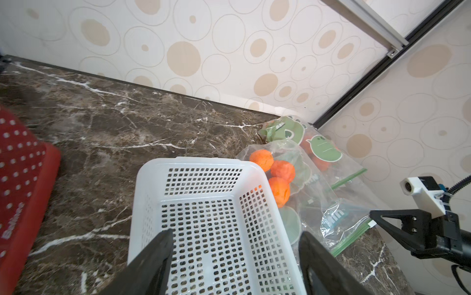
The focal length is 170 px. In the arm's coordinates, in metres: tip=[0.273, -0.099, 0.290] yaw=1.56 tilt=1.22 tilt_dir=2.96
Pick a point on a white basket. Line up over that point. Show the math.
White basket: pixel (210, 198)
Going straight down, the gripper lands at: (165, 279)
Error right in the image ≈ 0.065 m
Error up in the image ≈ 0.151 m
Image right, in the arm's axes = (cos(yaw), sin(yaw)) = (cos(1.56), sin(1.56)) = (0.011, 1.000)
Image up, in the arm's axes = (-sin(yaw), cos(yaw)) = (-1.000, 0.011)
Move = error right · image right + error up · image up = 0.065 · (0.011, 1.000) + 0.151 · (-1.000, 0.011) = (-0.150, 0.067) m
Goal = tip + move = (0.273, -0.099) + (-0.150, 0.067) = (0.123, -0.032) m
Distance to move = √((-0.150)² + 0.067²) = 0.164 m
Lined up before moving (within 0.02 m)? 0.164 ≥ 0.02, so no
